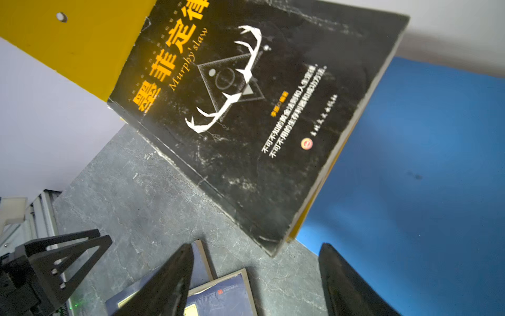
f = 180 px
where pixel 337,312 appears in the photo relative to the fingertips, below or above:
below
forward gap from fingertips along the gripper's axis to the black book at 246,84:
0.075 m
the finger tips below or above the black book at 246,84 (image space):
below
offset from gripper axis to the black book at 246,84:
left 0.005 m and up 0.070 m
